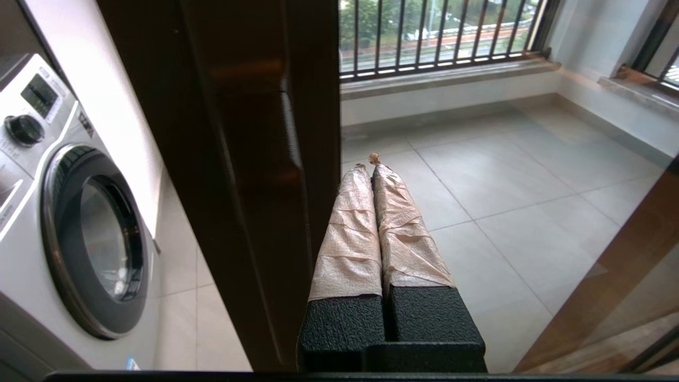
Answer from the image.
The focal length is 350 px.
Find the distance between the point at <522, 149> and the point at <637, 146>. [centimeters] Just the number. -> 68.5
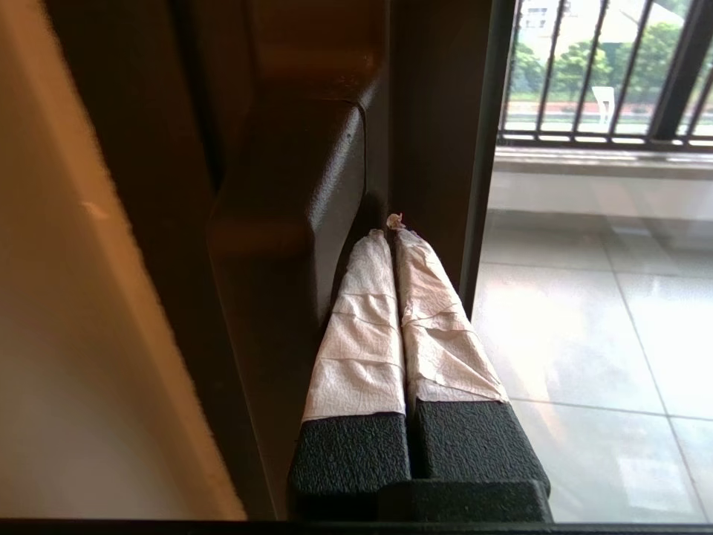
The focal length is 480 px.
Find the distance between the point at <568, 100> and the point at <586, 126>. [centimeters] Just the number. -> 10.9
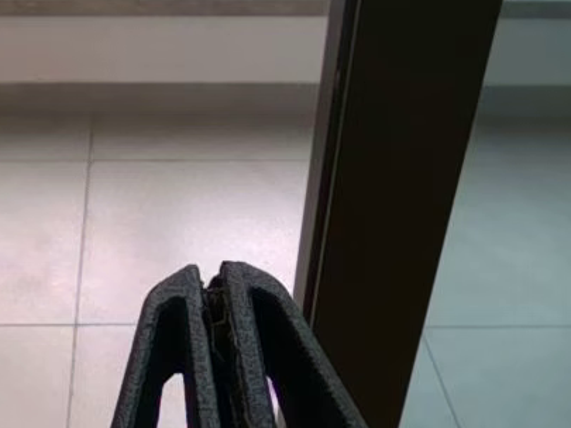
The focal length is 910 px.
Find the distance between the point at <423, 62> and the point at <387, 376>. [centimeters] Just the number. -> 23.9
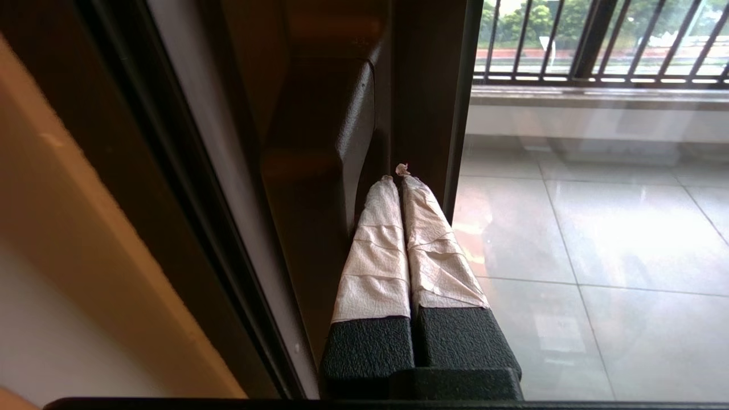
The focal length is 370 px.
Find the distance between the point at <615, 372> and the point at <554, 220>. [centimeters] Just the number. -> 59.2
